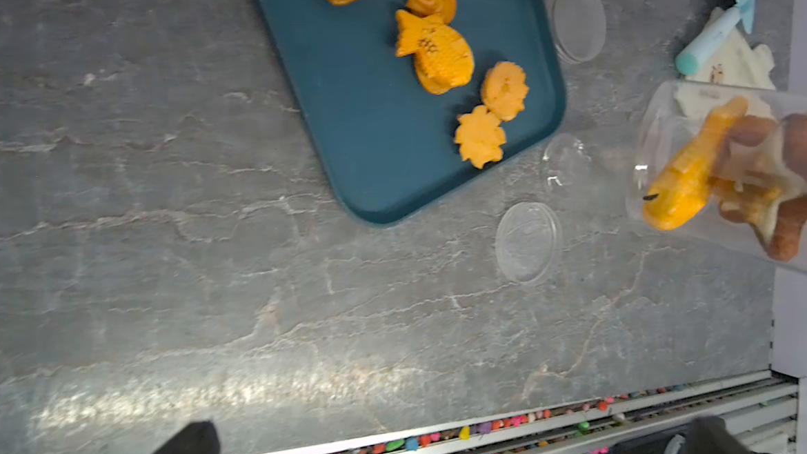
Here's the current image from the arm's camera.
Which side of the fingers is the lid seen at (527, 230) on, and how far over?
right by 0.074 meters

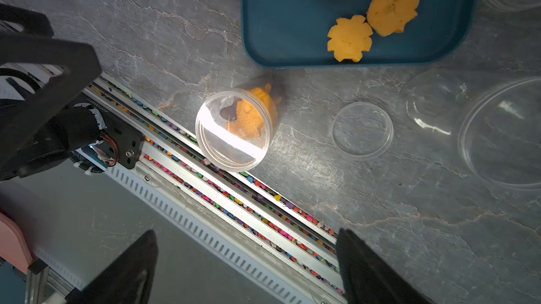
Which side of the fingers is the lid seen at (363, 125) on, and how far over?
right by 0.138 meters

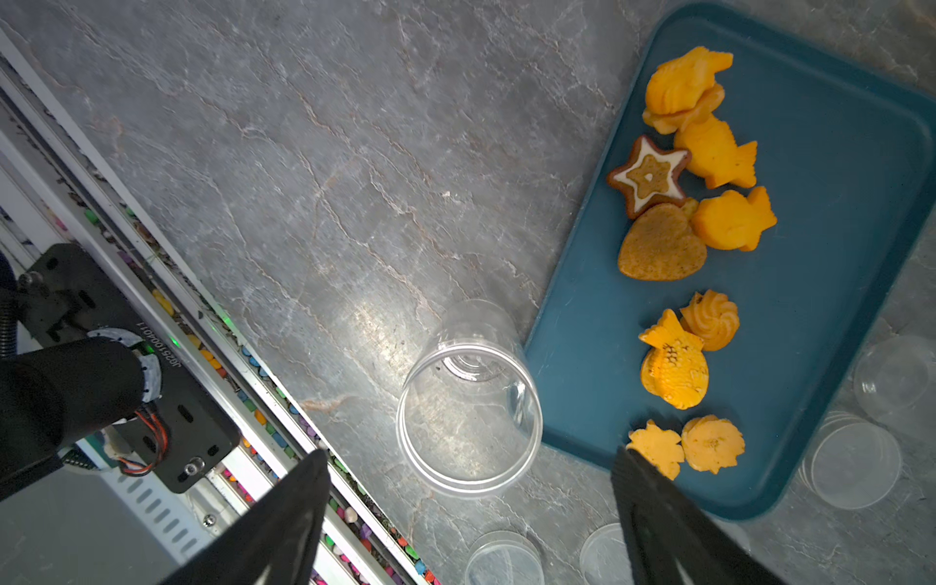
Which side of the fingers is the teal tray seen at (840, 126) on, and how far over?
right by 0.256 meters

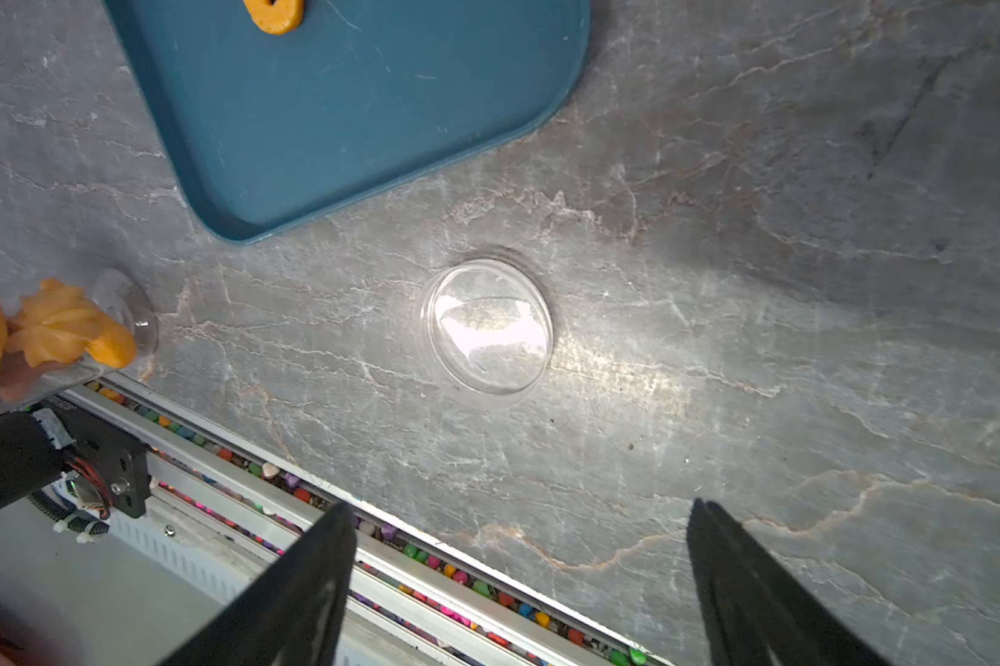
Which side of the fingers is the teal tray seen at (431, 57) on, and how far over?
left by 0.038 meters

